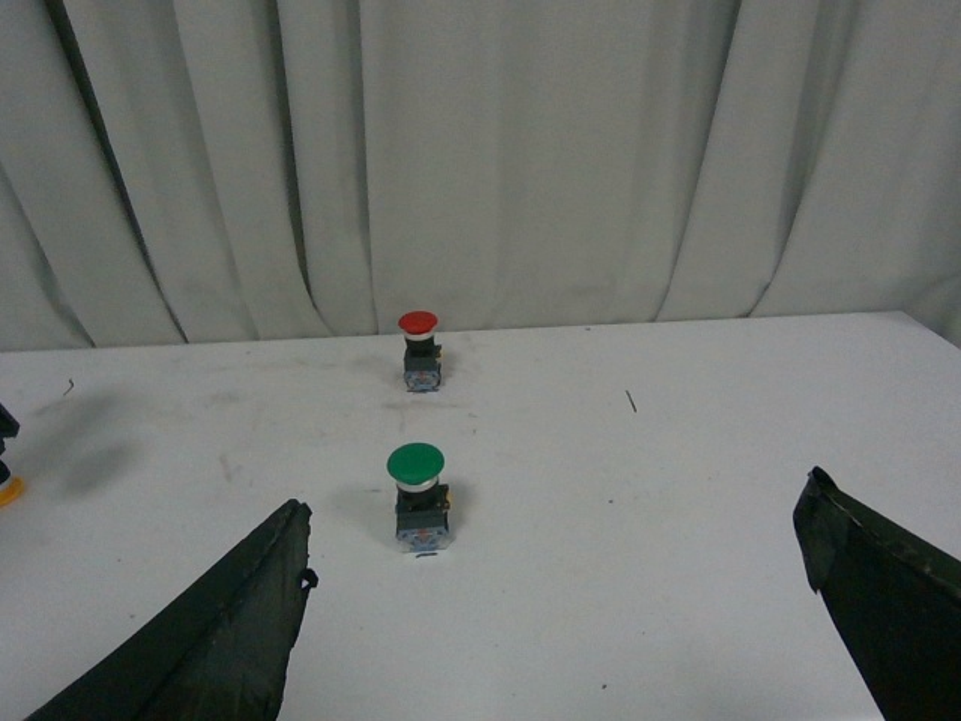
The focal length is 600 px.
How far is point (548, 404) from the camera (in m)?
0.583
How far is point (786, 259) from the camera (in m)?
0.664
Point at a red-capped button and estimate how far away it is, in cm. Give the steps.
Location: (418, 322)
Edge pixels: (398, 322), (437, 322)
Size in pixels = 437 - 398 = 39 px
Real size ≈ 3.8 cm
Depth = focal length * real size / size in pixels = 600 * 3.8 / 39 = 58.5 cm
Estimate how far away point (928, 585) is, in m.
0.074
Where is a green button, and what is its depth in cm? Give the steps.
Location: (415, 464)
Edge pixels: (388, 464), (443, 464)
Size in pixels = 443 - 388 = 55 px
Real size ≈ 3.7 cm
Depth = focal length * real size / size in pixels = 600 * 3.7 / 55 = 40.4 cm
